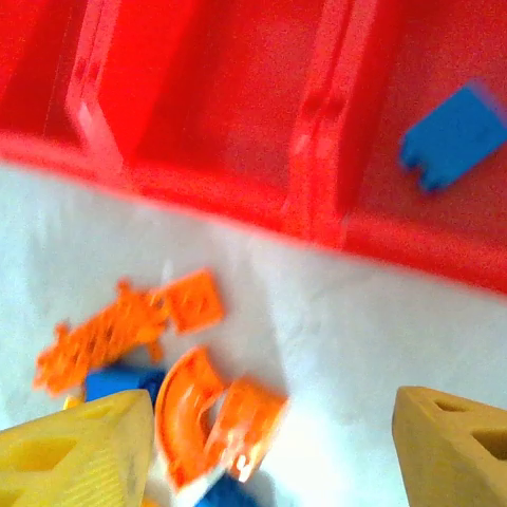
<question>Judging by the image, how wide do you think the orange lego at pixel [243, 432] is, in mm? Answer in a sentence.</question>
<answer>It measures about 33 mm.</answer>
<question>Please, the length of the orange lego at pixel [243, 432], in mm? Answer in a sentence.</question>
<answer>I'd put the orange lego at pixel [243, 432] at 50 mm.</answer>
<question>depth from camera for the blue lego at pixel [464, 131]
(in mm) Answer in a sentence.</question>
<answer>It's roughly 186 mm from the lens.</answer>
